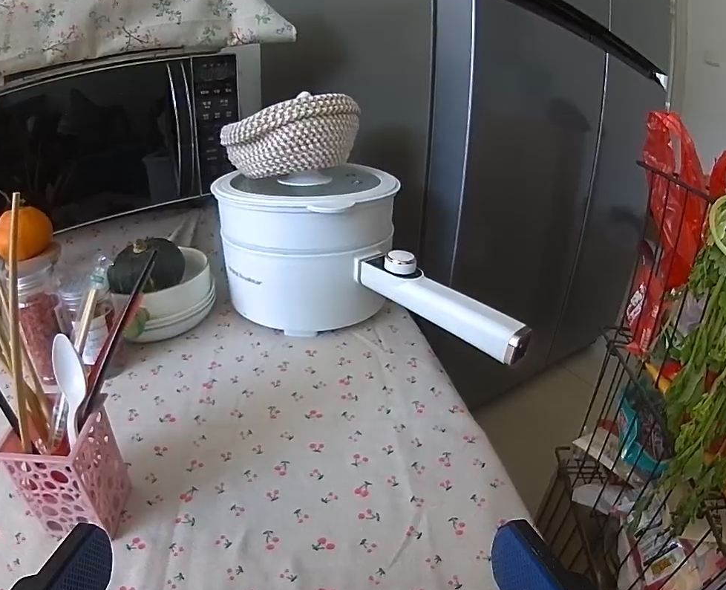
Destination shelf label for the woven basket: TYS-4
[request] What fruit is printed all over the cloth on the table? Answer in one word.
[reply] Cherries
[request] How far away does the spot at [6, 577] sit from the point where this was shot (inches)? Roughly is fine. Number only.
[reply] 9
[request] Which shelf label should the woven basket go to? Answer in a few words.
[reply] Shelf TYS-4
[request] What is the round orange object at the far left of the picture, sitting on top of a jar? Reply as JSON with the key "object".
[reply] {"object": "orange fruit"}
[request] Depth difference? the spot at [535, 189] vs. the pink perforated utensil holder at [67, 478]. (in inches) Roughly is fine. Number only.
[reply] 19
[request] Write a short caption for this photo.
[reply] White electric pot on a kitchen table
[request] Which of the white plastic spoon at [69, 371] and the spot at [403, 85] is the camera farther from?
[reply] spot at [403, 85]
